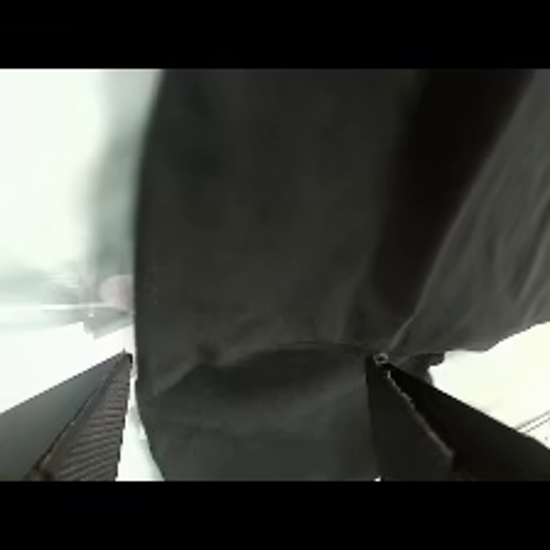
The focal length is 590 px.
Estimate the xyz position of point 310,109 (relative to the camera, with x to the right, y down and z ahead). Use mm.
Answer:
(18, -58, 194)

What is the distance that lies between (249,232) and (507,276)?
0.258m

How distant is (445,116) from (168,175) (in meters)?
0.137

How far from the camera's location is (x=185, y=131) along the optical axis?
0.166 m

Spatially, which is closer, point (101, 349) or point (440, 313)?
point (101, 349)

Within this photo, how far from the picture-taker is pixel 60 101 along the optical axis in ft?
0.454

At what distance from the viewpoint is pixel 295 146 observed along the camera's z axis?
0.198m

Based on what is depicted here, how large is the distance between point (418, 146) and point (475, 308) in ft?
0.568

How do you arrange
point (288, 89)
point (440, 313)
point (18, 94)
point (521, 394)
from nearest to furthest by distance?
point (18, 94) < point (288, 89) < point (440, 313) < point (521, 394)

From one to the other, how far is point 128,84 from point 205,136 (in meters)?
0.029

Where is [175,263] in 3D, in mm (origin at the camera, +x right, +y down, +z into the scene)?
(-26, -7, 188)

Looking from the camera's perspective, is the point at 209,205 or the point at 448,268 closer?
the point at 209,205

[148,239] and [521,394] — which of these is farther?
[521,394]

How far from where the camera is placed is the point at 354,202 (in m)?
0.236

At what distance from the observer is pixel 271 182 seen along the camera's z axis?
19.9 cm

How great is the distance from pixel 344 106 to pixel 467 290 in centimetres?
19.8

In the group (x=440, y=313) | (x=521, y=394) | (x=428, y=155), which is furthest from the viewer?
(x=521, y=394)

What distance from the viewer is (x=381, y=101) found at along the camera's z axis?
0.216 metres

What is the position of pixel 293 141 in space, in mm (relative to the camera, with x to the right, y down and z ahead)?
(12, -48, 196)

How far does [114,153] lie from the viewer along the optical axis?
0.508ft

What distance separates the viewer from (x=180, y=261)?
189 millimetres

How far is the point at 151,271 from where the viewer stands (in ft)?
0.598

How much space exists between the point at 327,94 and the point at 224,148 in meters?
0.044
